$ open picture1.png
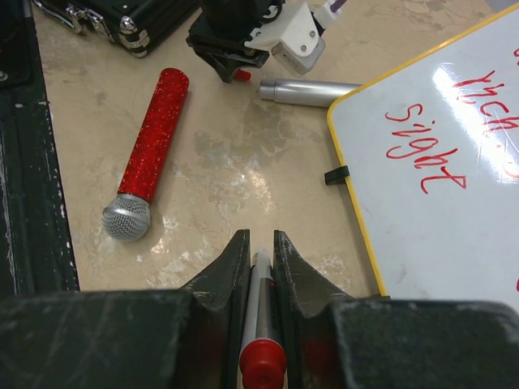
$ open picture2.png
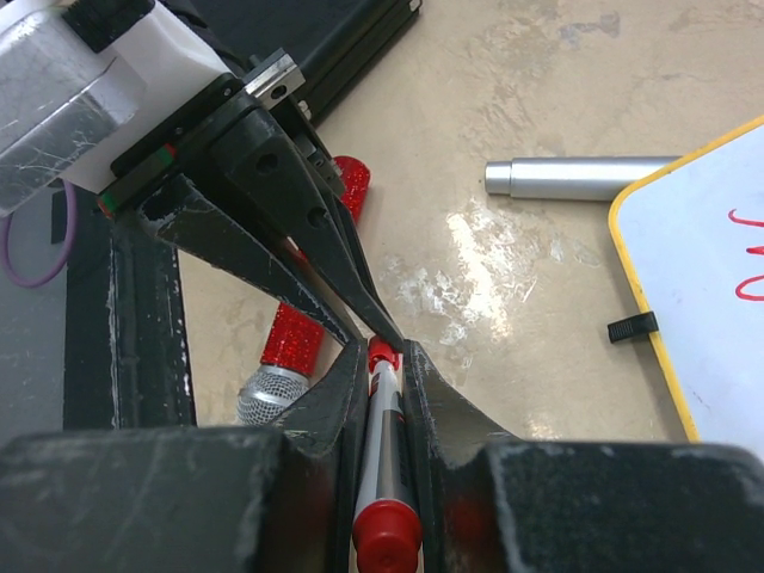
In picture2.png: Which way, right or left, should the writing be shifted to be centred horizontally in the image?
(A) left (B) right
A

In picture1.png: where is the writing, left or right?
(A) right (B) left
A

